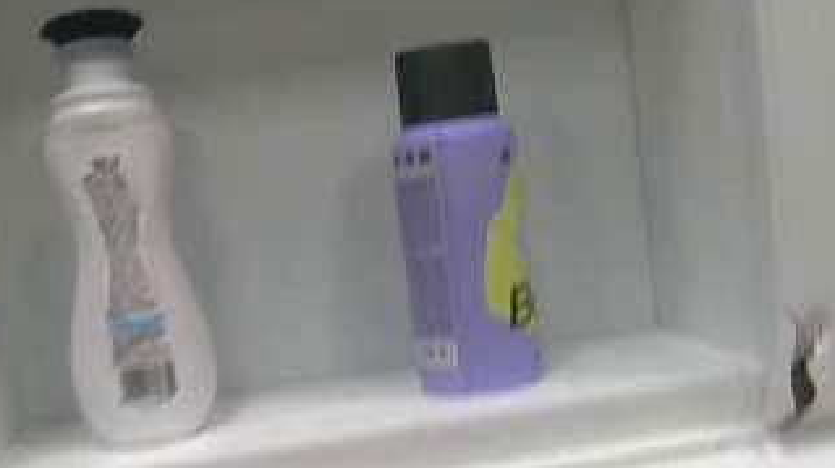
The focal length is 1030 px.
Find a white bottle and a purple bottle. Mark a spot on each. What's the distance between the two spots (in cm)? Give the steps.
White bottle: pixel (119, 239), depth ≈ 33.8 cm
Purple bottle: pixel (461, 223), depth ≈ 34.4 cm
Gap across the image ≈ 11.3 cm
Depth gap = 34.4 - 33.8 = 0.6 cm
Total distance = sqrt(gap across the image^2 + depth gap^2) = sqrt(11.3^2 + 0.6^2) = 11.3 cm
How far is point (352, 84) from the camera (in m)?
0.41
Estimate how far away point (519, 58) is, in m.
0.42
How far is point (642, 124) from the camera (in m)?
0.41
